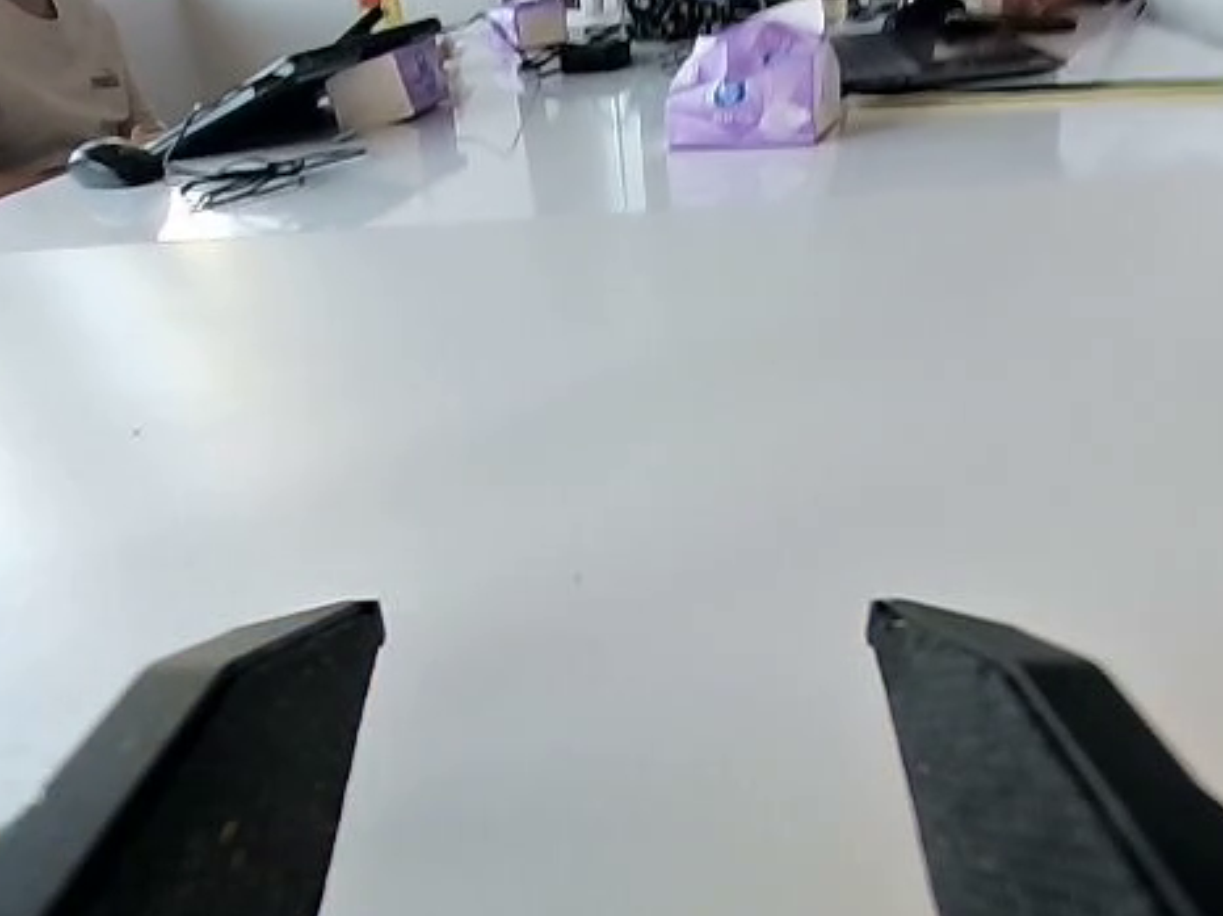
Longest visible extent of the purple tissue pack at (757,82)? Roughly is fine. about 13 cm
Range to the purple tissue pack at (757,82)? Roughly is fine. about 57 cm
